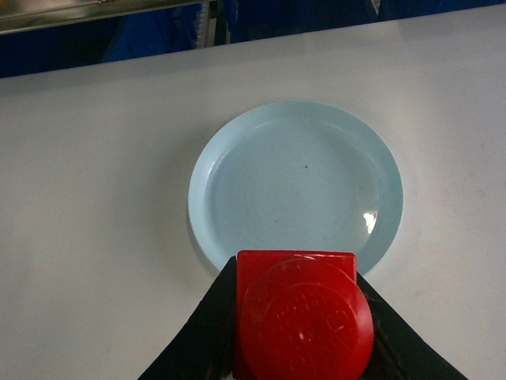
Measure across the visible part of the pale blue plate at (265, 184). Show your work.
Physical size ≈ 18.6 cm
Edge pixels: (190, 182), (402, 189)
Size in the image = sqrt((402 - 190)^2 + (189 - 182)^2) = 212 px
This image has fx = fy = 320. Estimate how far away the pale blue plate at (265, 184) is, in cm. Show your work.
Depth = focal length * physical size / size in the image = 320 * 18.6 / 212 = 28.1 cm
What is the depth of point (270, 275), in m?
0.07
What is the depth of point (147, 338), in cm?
25.4
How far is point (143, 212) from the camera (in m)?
0.30
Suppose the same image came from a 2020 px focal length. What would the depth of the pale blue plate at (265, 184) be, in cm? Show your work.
Depth = focal length * physical size / size in the image = 2020 * 18.6 / 212 = 177.2 cm
